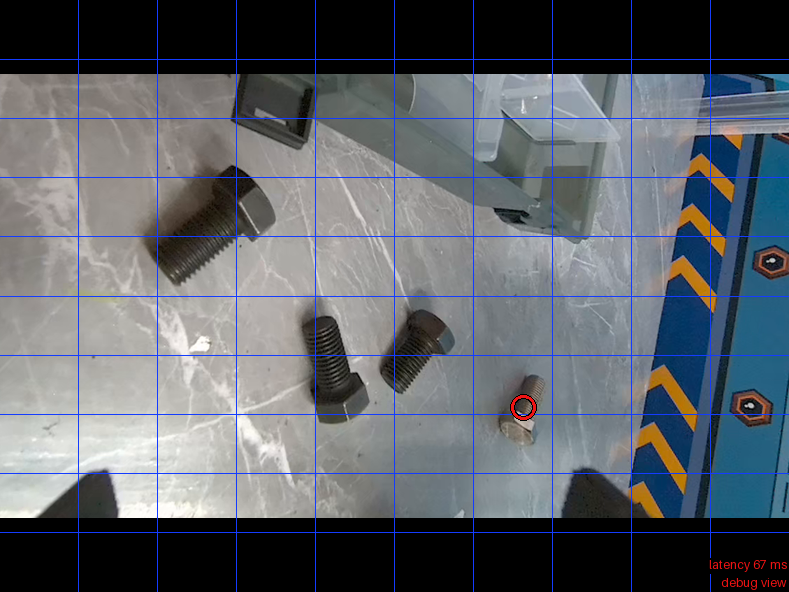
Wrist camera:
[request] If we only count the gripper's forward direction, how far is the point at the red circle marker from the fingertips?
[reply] 0.198 m
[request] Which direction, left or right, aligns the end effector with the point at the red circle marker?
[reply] right
